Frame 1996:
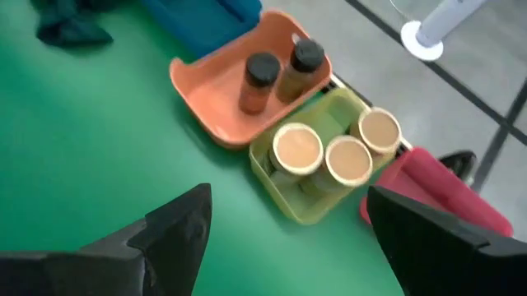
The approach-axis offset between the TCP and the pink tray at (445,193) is 27.5 centimetres.
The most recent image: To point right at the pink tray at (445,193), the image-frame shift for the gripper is down.
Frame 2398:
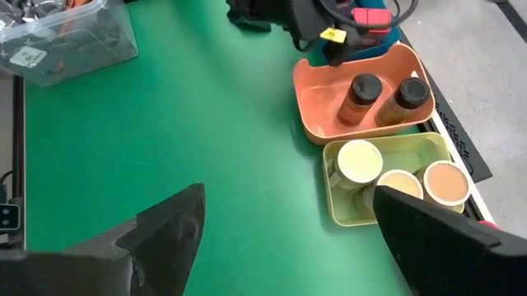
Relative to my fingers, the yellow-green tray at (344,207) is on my right.
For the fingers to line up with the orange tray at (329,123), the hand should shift 10.1 centimetres to the right.
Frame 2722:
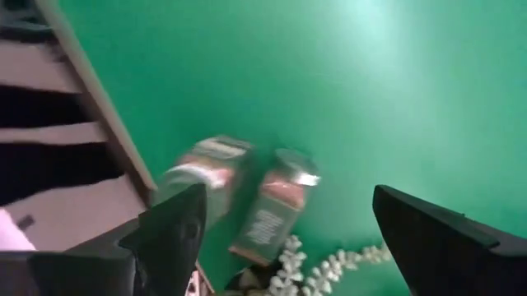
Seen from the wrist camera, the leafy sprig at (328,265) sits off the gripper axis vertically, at 16.2 centimetres down.
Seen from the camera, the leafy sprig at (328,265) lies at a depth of 28.5 centimetres.
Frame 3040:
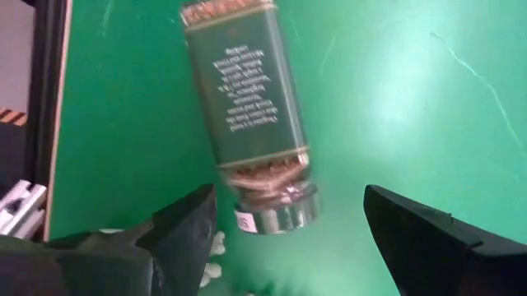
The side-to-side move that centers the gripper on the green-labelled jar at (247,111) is 1.9 centimetres to the left.
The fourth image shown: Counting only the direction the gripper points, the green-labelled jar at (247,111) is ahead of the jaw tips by 1.6 centimetres.
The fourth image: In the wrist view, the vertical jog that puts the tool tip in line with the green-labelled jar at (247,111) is 3.0 centimetres up.
